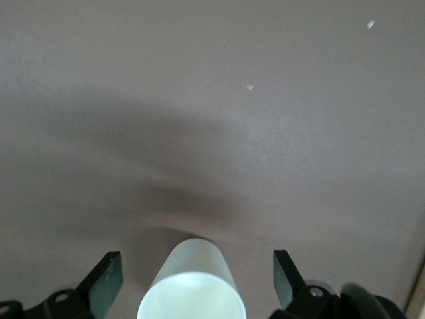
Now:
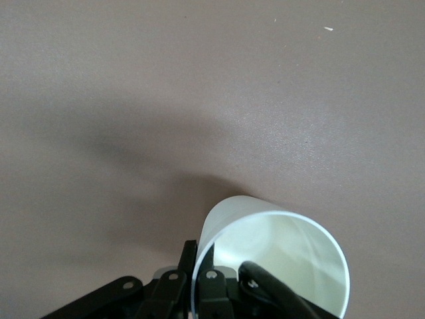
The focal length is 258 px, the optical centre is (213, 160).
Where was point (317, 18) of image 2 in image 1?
[241, 79]
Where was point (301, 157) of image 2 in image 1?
[235, 185]
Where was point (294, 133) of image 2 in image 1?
[228, 167]
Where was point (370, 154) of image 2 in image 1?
[288, 180]
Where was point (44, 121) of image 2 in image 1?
[32, 165]
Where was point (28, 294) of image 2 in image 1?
[25, 301]
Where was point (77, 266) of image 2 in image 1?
[64, 276]
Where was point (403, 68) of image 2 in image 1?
[309, 114]
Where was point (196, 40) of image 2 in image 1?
[148, 99]
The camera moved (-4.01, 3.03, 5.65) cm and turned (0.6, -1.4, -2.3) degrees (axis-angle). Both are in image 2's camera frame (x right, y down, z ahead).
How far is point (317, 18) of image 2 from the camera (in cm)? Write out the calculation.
Same point in image 1: (241, 79)
Lens distortion: small
Corrected for the turn = (241, 79) rotated by (-0.6, 1.4, 2.3) degrees = (250, 83)
Disparity in x = 250 - 317 = -67 px
Pixels from centre = 250 - 213 = 37 px
Depth = (focal length * move right - pixels from centre * move ahead) / disparity = (258 * (-4.01) - 37 * 5.65) / (-67) = (-1034.58 - 209.05) / (-67) = -1243.63 / (-67) = 18.6 cm
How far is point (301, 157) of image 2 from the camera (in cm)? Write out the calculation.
Same point in image 1: (235, 185)
Lens distortion: small
Corrected for the turn = (235, 185) rotated by (-0.6, 1.4, 2.3) degrees = (240, 189)
Disparity in x = 240 - 301 = -61 px
Pixels from centre = 240 - 213 = 27 px
Depth = (focal length * move right - pixels from centre * move ahead) / disparity = (258 * (-4.01) - 27 * 5.65) / (-61) = (-1034.58 - 152.55) / (-61) = -1187.13 / (-61) = 19.5 cm
